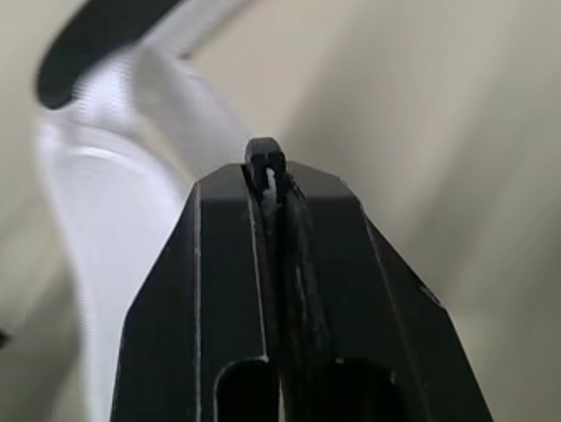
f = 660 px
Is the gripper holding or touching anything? It doesn't appear to be holding anything, as its fingers look closed together at the tip.
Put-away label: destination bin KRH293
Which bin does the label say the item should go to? Bin KRH293
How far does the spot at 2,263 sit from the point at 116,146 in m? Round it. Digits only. 0.22
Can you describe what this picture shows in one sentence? A dark, angular gripper points over a pale surface, with a blurry white item that has a black part lying beyond it.
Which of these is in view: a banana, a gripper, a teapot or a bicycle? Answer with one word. Gripper
